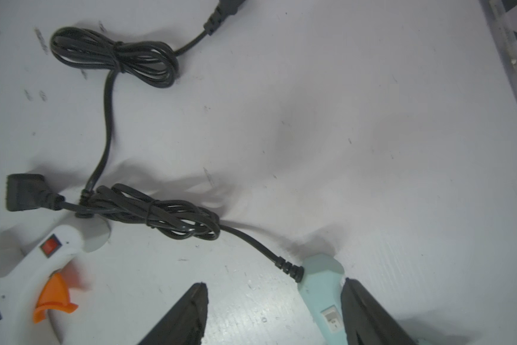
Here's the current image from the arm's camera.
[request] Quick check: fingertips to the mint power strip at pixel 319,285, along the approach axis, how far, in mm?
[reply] 27
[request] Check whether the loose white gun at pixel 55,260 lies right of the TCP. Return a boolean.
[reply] false
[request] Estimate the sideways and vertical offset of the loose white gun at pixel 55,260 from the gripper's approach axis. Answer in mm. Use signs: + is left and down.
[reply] (151, 30)
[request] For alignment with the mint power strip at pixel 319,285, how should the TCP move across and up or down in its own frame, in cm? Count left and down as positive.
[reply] (-3.8, 3.6)
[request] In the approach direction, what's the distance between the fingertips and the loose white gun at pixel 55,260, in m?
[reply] 0.039
